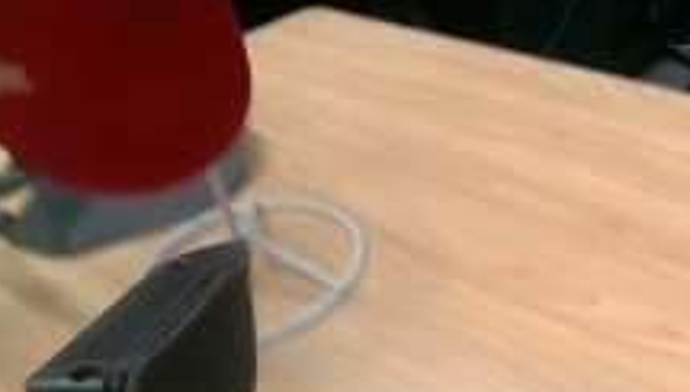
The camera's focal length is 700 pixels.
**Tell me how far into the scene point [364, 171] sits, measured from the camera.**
Somewhere near 51.3 cm.

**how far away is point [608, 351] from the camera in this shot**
About 32.7 cm from the camera.

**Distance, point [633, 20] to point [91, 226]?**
Approximately 171.9 cm.

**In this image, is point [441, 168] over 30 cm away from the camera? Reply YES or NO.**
YES.

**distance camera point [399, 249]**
The depth is 42.8 cm.

